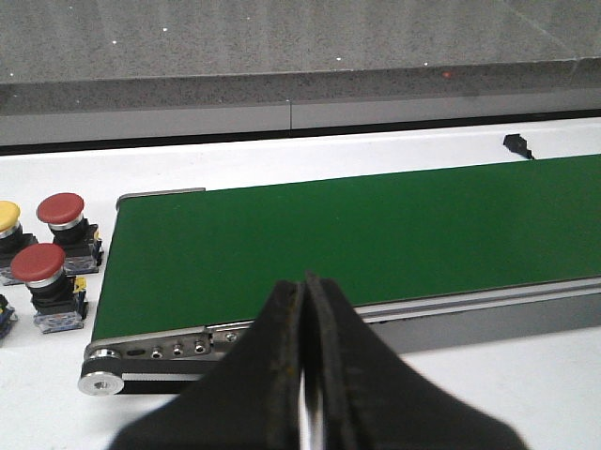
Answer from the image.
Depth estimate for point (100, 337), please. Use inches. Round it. About 12 inches
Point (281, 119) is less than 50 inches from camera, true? Yep
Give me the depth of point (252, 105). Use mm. About 588 millimeters
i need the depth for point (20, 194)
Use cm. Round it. About 53 centimeters
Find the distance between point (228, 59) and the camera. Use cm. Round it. About 58 centimeters
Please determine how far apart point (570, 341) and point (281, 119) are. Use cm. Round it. About 41 centimeters
